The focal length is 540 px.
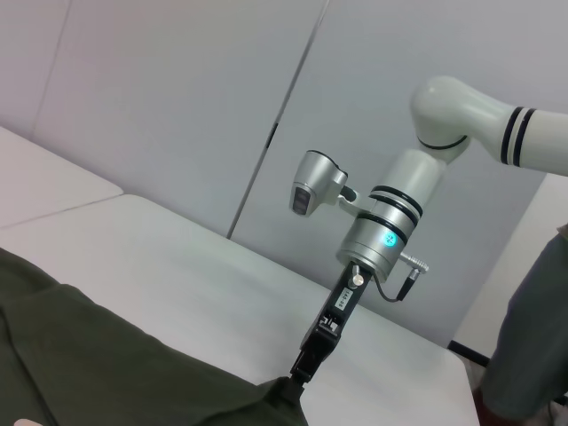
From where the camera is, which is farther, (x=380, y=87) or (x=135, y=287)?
(x=380, y=87)

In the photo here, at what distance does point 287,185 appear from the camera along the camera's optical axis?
831 millimetres

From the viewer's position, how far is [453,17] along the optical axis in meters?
0.732

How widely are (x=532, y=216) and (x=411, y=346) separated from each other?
168.4cm

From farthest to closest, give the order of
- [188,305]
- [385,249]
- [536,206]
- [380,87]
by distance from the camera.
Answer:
[536,206] → [380,87] → [188,305] → [385,249]

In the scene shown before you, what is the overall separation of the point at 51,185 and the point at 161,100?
209 mm

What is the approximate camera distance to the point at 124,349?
0.482 m

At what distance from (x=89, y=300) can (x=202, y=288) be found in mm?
167

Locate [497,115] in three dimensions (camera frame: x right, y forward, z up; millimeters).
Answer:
(193, 480, 88)

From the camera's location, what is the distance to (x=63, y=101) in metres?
0.882

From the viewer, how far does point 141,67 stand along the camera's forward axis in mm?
841

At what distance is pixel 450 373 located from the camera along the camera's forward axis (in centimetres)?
73.9

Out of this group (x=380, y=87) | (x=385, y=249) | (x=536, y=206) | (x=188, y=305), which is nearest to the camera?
(x=385, y=249)

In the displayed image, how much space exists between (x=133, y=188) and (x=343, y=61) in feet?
1.279

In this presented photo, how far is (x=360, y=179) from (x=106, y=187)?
396mm

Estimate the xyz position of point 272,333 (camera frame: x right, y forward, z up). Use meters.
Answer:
(-0.006, 0.636, -0.138)

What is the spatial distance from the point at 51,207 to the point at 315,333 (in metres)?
0.416

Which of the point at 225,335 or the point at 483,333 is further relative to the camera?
the point at 483,333

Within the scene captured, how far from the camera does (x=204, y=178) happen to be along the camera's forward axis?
0.858 meters

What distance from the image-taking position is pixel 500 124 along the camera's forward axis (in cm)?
47.6

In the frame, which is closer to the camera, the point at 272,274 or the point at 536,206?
the point at 272,274

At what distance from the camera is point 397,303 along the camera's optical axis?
0.827 meters

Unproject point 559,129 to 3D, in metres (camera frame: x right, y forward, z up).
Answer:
(0.232, 0.450, 0.072)
